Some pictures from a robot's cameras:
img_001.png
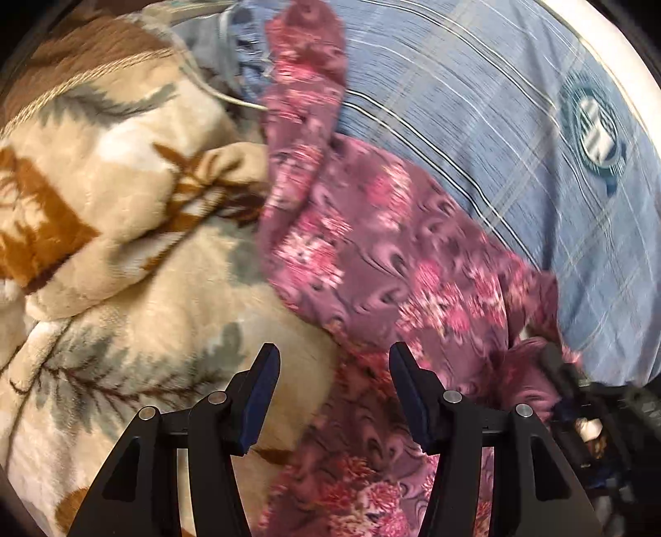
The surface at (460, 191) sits 9 inches from the camera.
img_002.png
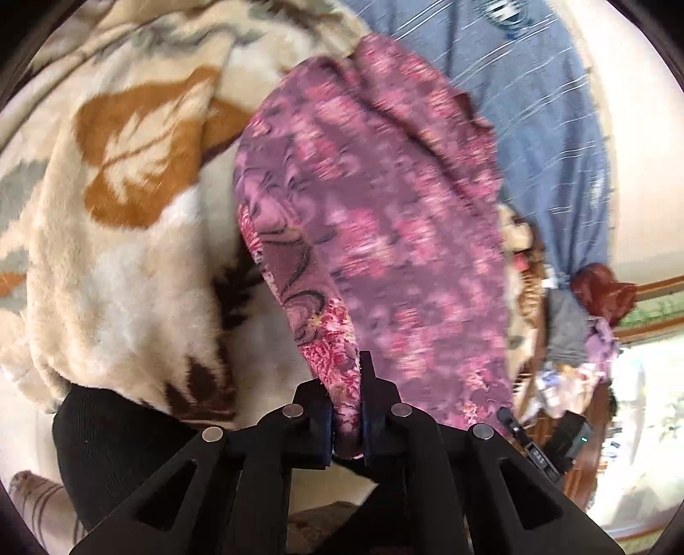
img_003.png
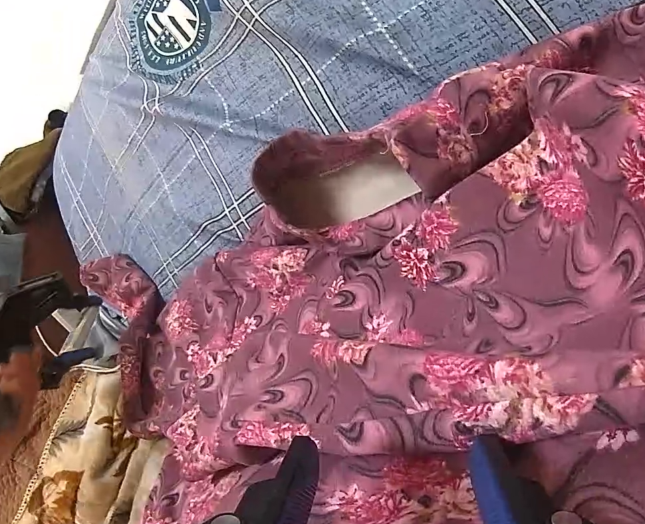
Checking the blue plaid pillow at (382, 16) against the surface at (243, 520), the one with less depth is the surface at (243, 520).
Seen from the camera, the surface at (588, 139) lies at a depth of 4 inches.
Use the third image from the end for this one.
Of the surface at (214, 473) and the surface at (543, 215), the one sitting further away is the surface at (543, 215).
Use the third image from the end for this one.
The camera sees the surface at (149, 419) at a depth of 2 inches.
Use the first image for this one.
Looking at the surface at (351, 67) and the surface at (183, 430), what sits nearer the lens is the surface at (183, 430).
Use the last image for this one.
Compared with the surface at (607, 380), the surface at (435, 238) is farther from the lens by 4 inches.
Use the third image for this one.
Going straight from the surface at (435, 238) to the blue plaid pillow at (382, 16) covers 6 inches.
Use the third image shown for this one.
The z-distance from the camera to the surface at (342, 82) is 10 inches.
